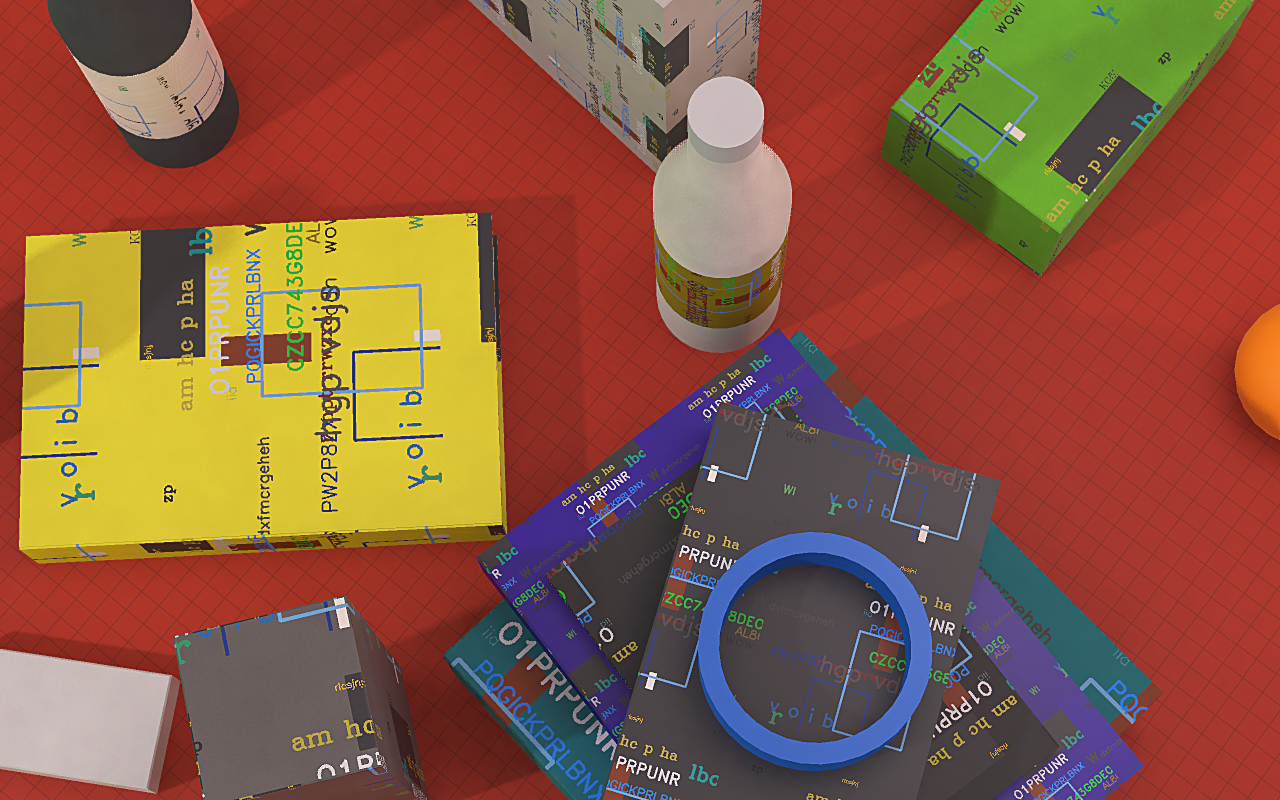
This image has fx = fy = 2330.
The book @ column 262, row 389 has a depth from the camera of 109.2 centimetres.
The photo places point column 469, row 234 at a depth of 111.0 centimetres.
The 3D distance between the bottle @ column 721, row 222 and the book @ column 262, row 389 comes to 25.1 centimetres.
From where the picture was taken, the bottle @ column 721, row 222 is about 97.3 centimetres away.
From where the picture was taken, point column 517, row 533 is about 100.3 centimetres away.
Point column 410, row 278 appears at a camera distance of 110.5 centimetres.
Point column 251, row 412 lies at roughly 108.9 centimetres from the camera.
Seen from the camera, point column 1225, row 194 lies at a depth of 114.3 centimetres.
